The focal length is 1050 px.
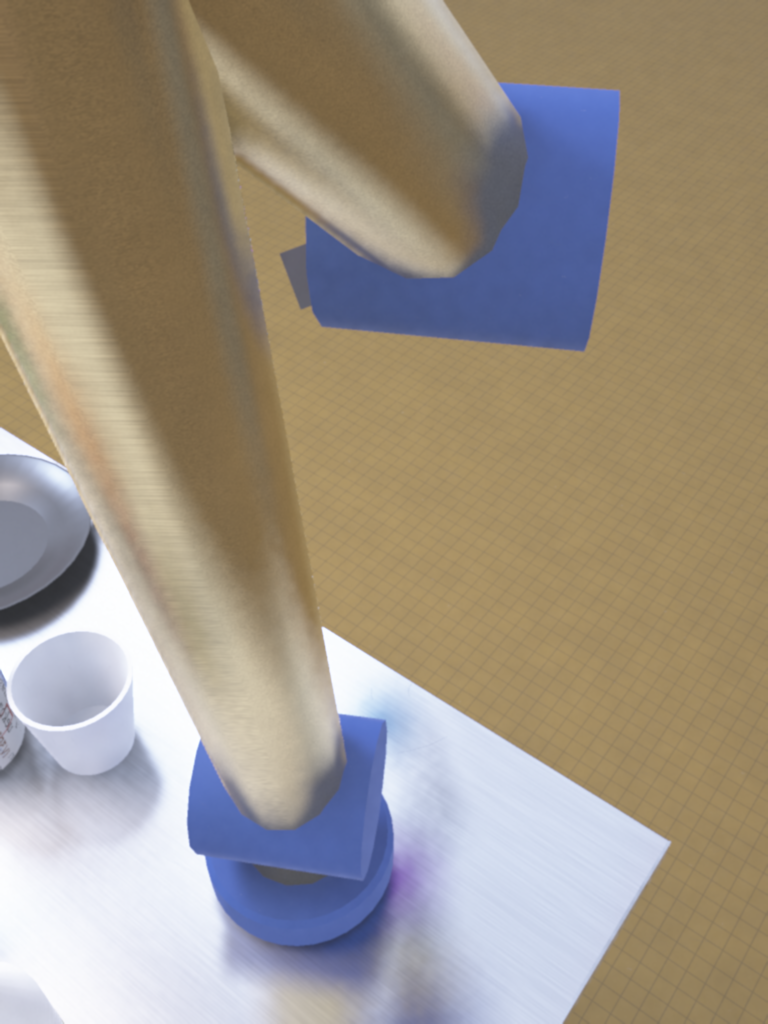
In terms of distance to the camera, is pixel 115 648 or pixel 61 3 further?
pixel 115 648

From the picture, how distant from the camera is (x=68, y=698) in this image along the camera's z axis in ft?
2.63

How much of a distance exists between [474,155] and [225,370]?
0.11 metres

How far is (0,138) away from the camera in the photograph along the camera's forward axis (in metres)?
0.22

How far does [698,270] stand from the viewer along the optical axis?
269.9 cm

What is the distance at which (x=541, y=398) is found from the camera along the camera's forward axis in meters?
2.35

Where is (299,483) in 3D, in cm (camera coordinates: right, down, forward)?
(-17.5, -5.9, 217.0)

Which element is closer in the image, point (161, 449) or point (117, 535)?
point (161, 449)

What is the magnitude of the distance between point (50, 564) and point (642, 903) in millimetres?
1076

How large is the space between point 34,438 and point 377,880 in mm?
1798

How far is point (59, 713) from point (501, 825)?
0.34 m

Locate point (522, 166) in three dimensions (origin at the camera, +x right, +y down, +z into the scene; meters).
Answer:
(0.048, -0.119, 0.361)

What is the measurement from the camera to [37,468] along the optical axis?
0.98 m

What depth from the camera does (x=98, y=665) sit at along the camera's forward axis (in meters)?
0.79

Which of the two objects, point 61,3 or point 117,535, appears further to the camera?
point 117,535

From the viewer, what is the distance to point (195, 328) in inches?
10.84

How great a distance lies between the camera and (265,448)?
1.107 feet
